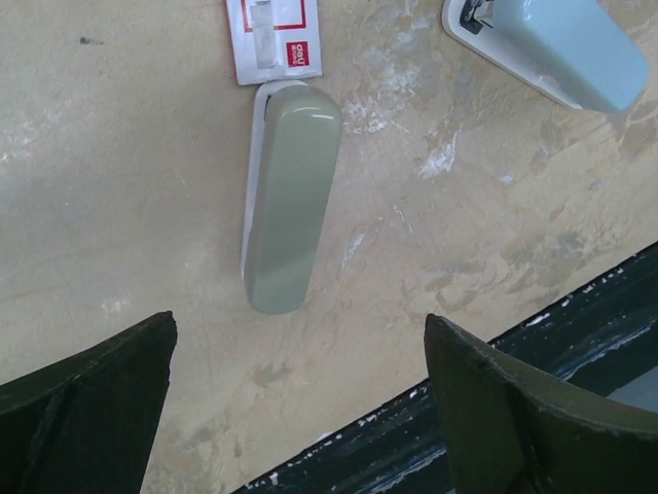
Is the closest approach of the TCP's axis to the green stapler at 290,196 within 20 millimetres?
Yes
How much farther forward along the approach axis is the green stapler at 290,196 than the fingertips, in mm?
54 millimetres
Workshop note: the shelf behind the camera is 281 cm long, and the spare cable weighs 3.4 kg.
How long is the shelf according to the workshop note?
281 cm
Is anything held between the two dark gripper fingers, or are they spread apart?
The gripper fingers are spread apart with nothing held between them.
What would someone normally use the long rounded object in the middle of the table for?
It is normally used to fasten sheets of paper together with staples.
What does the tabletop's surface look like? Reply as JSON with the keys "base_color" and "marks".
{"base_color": "tan", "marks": "worn, with whitish scuffs and darker blotches"}
